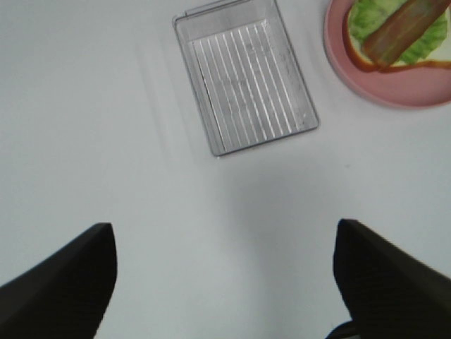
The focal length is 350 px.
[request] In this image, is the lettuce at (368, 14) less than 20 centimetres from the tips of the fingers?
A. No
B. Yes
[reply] A.
